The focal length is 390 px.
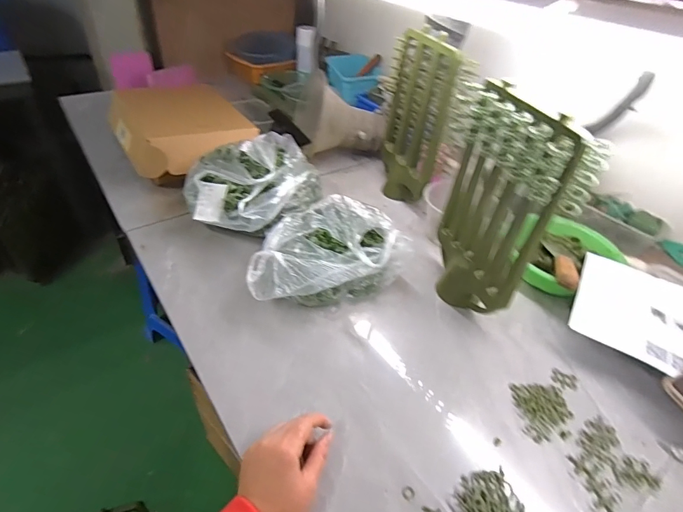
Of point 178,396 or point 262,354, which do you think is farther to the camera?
point 178,396

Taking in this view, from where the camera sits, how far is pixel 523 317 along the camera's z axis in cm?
67.1

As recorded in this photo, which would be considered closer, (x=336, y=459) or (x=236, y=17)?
(x=336, y=459)

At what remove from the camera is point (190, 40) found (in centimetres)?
132.1

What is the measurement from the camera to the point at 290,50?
1.514 meters

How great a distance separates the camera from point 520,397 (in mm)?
550

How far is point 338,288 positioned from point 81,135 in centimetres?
86.5

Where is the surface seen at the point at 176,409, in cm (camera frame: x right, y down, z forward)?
(-51.9, 48.3, 121.7)

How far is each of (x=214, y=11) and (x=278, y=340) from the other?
1350 mm

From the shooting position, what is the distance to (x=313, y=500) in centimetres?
42.9

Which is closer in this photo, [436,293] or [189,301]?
[189,301]

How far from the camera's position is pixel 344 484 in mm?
449

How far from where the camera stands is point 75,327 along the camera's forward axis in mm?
1707

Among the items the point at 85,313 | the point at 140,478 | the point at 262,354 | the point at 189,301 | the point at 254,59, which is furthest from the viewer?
the point at 85,313

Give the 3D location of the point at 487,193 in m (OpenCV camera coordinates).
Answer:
(0.218, -0.094, 0.600)

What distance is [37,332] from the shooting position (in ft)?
5.261

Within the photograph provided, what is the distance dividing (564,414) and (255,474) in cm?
40.9

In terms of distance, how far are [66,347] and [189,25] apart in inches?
56.48

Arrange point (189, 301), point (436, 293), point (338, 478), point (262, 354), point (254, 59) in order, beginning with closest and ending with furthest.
point (338, 478) → point (262, 354) → point (189, 301) → point (436, 293) → point (254, 59)

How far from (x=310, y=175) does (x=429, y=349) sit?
397 mm

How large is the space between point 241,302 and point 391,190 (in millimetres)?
461

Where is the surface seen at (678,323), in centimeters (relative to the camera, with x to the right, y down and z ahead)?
(51.4, 10.2, 62.2)

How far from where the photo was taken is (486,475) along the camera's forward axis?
46.5cm
